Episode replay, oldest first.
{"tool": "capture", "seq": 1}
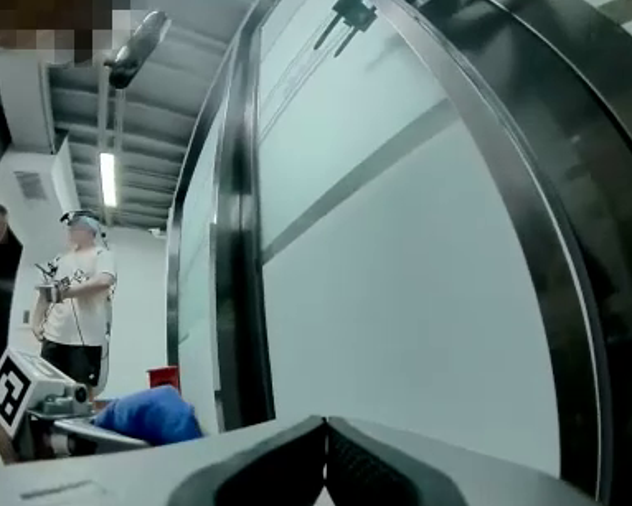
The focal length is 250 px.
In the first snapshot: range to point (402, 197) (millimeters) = 350
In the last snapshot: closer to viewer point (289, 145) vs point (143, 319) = point (289, 145)
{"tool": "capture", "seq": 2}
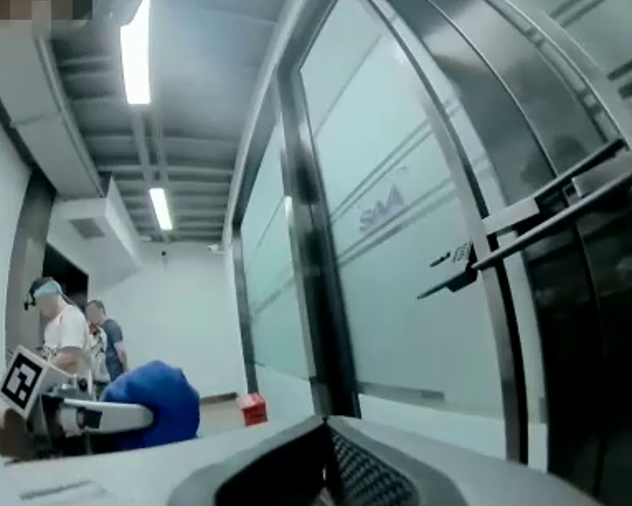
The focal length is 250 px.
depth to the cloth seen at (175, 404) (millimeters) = 201
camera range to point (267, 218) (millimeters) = 1798
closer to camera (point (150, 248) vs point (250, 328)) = point (250, 328)
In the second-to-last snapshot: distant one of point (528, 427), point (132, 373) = point (132, 373)
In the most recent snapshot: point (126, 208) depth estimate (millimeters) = 3010
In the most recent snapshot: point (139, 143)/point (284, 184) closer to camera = point (284, 184)
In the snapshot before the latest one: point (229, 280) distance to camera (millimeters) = 732
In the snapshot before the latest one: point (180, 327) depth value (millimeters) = 1977
